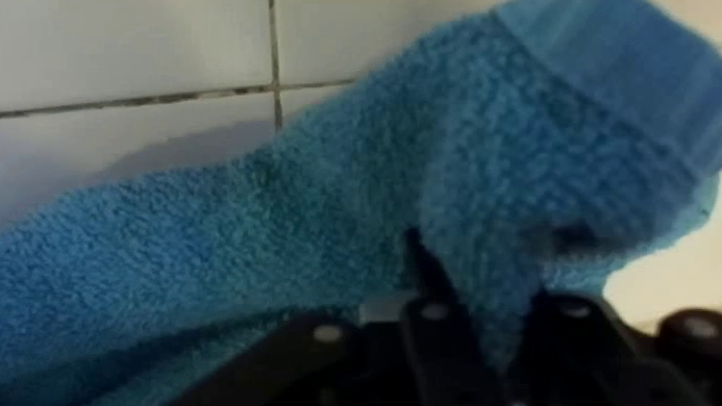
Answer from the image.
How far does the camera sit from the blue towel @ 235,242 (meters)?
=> 0.203 m
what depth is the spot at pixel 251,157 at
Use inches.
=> 8.2 in
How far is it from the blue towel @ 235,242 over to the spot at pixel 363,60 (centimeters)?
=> 7.0 cm
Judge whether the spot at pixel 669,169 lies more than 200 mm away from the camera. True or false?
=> False
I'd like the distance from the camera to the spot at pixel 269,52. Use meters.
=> 0.221 m
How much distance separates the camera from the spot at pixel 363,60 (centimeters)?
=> 23.2 cm
